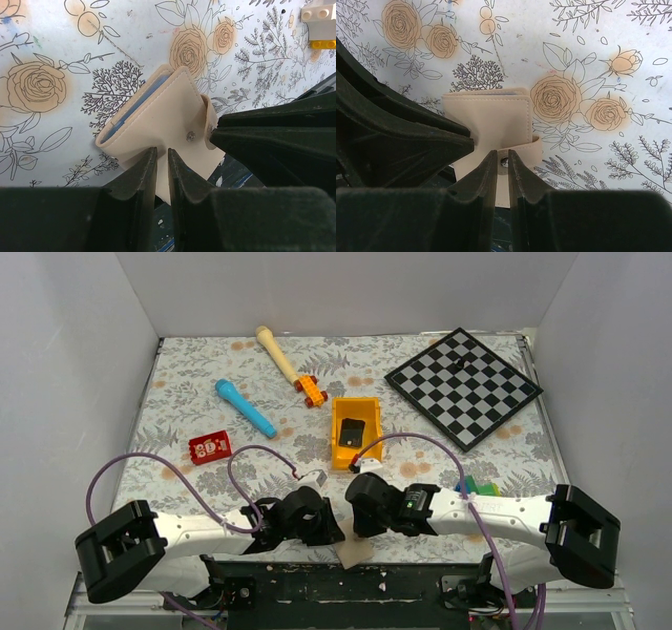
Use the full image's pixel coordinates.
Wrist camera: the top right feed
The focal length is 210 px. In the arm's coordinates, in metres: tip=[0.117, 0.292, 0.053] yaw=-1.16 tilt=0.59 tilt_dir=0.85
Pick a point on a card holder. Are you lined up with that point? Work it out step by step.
Card holder: at (489, 118)
Going straight down, the gripper lands at: (506, 149)
Gap right in the image ~ -0.018 m
Gap up in the image ~ 0.020 m
Image right, in the arm's axes = (cos(yaw), sin(yaw)) = (cos(-1.16), sin(-1.16)) = (0.399, -0.917)
Image up, in the arm's axes = (-sin(yaw), cos(yaw)) = (0.917, 0.399)
Move = gap right * image right + gap up * image up = -0.018 * (0.399, -0.917) + 0.020 * (0.917, 0.399) = (0.011, 0.024) m
New position = tip + move = (0.117, 0.292) + (0.011, 0.024) = (0.128, 0.316) m
Length of the move = sqrt(0.011**2 + 0.024**2) = 0.026 m
Lined up (within 0.02 m)? 0.026 >= 0.02, so no
